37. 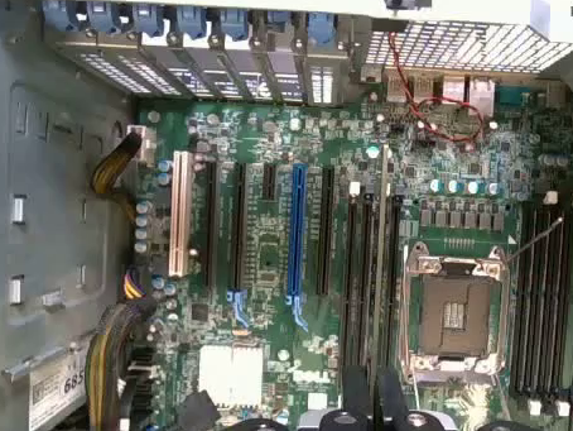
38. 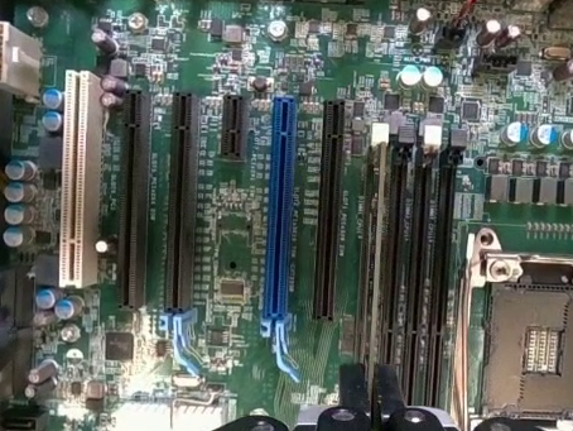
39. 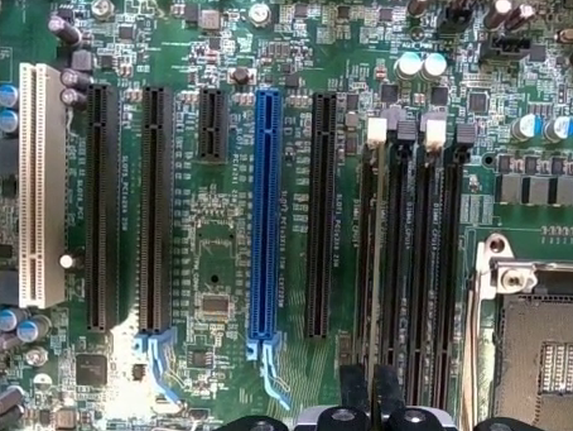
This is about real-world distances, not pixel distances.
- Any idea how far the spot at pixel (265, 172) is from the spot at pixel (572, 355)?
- 0.137 m
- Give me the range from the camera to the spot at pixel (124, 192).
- 0.192 m
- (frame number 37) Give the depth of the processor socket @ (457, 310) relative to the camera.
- 0.344 m
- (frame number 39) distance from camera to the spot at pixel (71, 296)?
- 0.194 m
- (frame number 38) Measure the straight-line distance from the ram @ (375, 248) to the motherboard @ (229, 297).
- 0.065 m
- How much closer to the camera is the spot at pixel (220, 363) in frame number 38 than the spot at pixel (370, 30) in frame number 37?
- 0.041 m
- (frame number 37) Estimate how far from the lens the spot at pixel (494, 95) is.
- 0.315 m
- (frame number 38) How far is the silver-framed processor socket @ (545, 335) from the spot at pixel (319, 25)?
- 0.163 m
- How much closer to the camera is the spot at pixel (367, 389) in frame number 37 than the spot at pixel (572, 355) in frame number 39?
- 0.053 m
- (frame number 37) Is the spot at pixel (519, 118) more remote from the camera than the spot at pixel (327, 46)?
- yes
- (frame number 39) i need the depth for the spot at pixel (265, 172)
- 0.181 m
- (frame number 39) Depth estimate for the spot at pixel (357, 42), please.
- 0.186 m
